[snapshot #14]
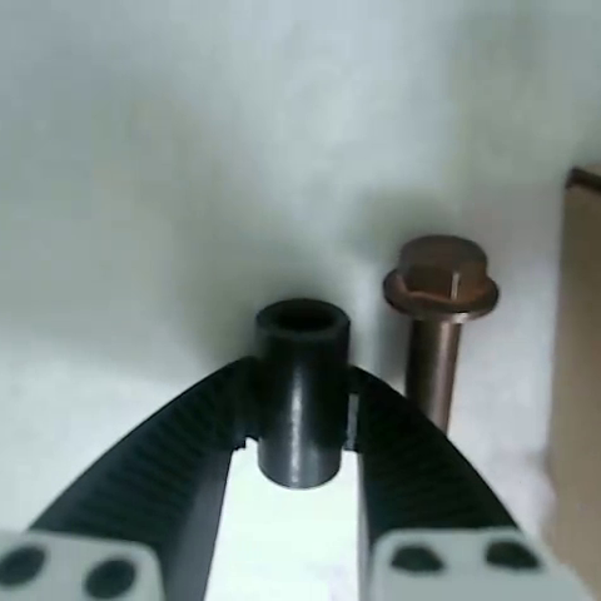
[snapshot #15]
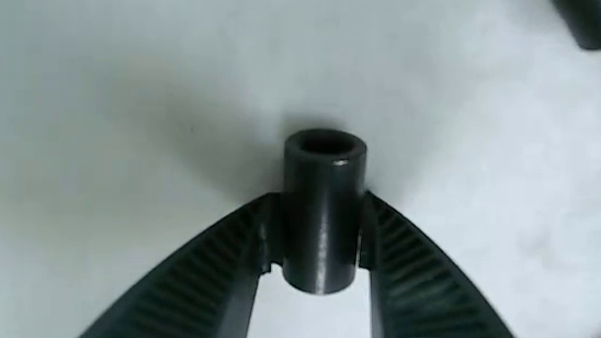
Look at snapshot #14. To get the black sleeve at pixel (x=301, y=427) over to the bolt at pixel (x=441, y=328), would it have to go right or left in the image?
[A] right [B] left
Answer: [A] right
